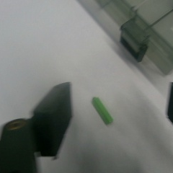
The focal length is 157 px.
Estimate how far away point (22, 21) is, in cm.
16.8
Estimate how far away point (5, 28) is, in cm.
16.8
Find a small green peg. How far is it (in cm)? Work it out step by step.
Location: (102, 111)
Opposite edges: (93, 97), (110, 123)
Apparent size = sqrt((110 - 93)**2 + (123 - 97)**2) = 31 px
True size ~ 2.7 cm
Depth = focal length * true size / apparent size = 157 * 2.7 / 31 = 13.7 cm
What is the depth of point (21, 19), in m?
0.169
